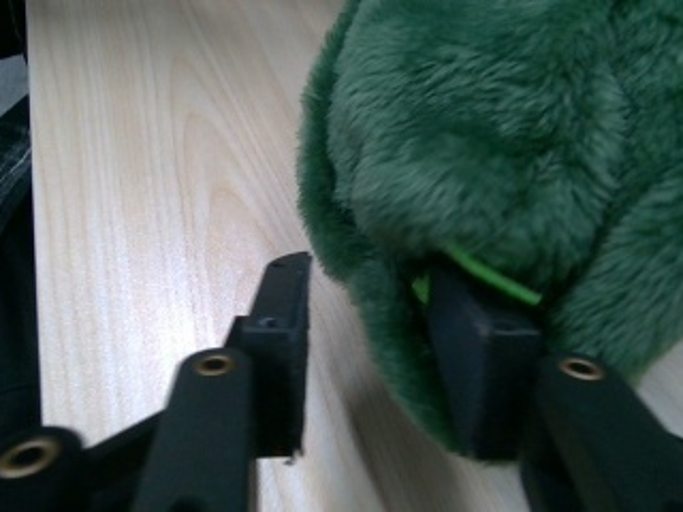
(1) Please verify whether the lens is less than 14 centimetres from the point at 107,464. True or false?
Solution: True.
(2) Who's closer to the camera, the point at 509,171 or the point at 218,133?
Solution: The point at 509,171.
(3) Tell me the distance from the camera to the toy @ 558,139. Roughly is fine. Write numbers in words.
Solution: Nine centimetres.
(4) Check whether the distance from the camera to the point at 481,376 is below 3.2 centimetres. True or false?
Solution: False.
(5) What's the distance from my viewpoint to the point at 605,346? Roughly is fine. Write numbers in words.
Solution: Seven centimetres.
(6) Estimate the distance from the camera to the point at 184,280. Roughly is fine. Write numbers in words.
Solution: Fifteen centimetres.
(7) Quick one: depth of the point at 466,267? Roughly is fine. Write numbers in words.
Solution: Eight centimetres.
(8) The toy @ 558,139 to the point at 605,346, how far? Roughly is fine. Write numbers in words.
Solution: Four centimetres.
